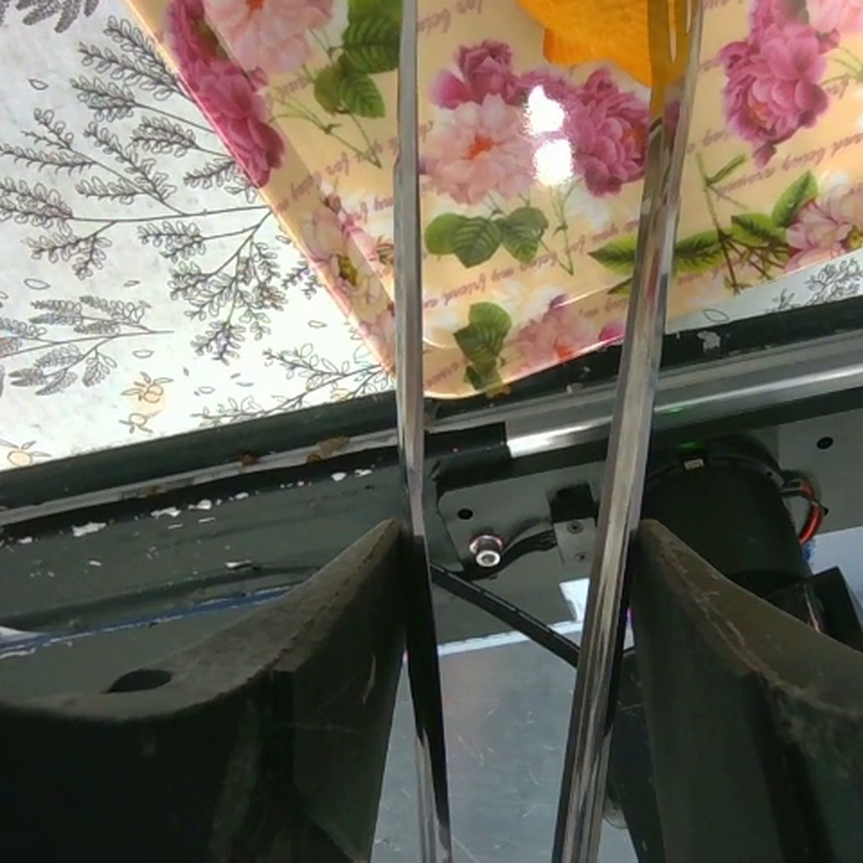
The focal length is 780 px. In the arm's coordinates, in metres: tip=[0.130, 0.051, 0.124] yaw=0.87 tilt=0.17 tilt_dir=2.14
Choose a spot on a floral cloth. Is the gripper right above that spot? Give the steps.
Floral cloth: at (545, 135)
Going straight down, the gripper lands at: (503, 245)
Gap right in the picture ≈ 0.013 m
Gap up in the picture ≈ 0.033 m
Picture right, in the arm's axes = (cos(yaw), sin(yaw)) = (cos(0.87), sin(0.87)) = (0.645, 0.764)
Picture up, in the arm's axes = (-sin(yaw), cos(yaw)) = (-0.764, 0.645)
Move = gap right × picture right + gap up × picture up = 0.013 × (0.645, 0.764) + 0.033 × (-0.764, 0.645) = (-0.017, 0.031) m
New position = tip + move = (0.130, 0.051) + (-0.017, 0.031) = (0.113, 0.082) m
Length of the move = √((-0.017)² + 0.031²) = 0.035 m
Lined up (within 0.02 m)? 0.035 ≥ 0.02, so no
